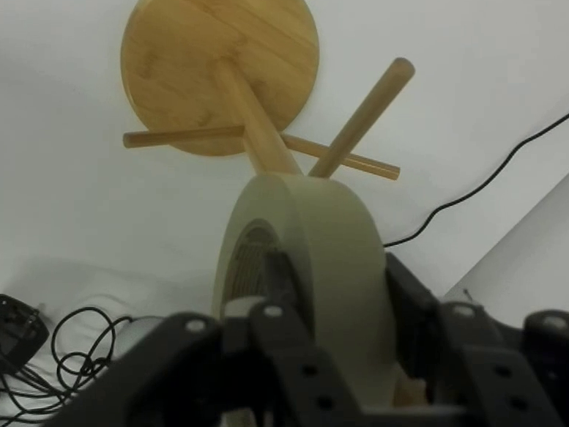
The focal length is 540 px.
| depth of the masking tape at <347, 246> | 16.4 cm. |
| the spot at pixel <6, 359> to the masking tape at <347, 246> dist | 44.4 cm. |
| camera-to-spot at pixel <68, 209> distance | 48.0 cm. |
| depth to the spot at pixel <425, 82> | 51.3 cm. |
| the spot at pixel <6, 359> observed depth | 48.3 cm. |
